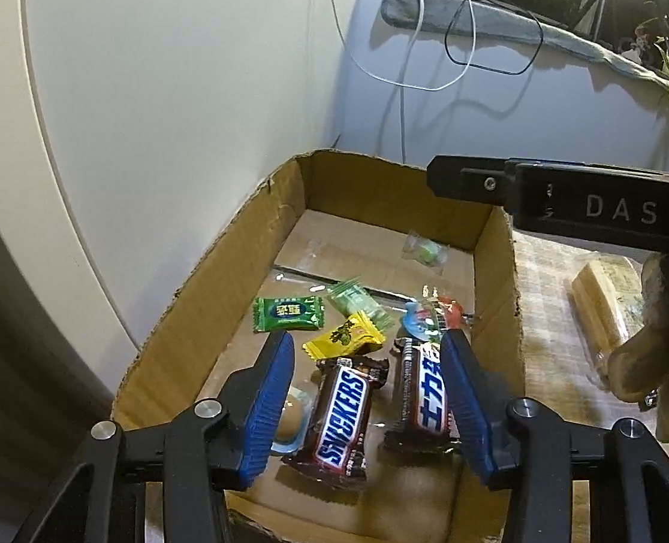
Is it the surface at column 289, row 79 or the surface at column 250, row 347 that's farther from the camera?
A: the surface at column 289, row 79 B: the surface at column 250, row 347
A
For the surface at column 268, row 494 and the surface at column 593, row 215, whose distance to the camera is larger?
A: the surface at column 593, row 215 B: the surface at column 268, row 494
B
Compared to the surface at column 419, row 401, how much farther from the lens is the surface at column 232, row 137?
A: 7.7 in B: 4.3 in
B
